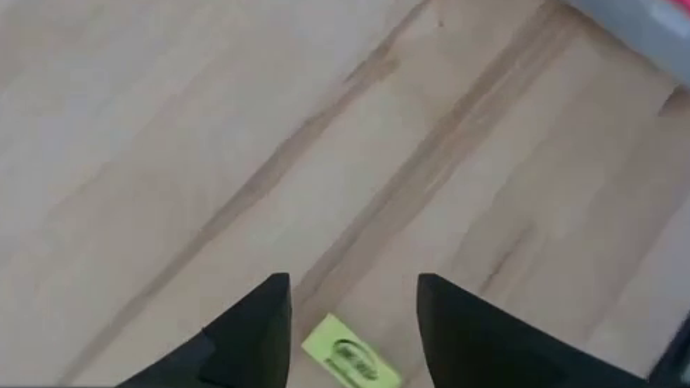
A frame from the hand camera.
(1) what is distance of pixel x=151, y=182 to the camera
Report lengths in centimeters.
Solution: 18.3 cm, roughly.
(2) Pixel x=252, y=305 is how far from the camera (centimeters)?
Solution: 8.5 cm from the camera.
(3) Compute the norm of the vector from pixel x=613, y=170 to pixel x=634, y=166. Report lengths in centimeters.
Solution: 1.6 cm or so.
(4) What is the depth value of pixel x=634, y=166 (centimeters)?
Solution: Maybe 26.6 cm.
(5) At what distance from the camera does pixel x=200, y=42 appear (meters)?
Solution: Roughly 0.195 m from the viewpoint.
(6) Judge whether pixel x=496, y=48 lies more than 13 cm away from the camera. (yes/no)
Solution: Yes.
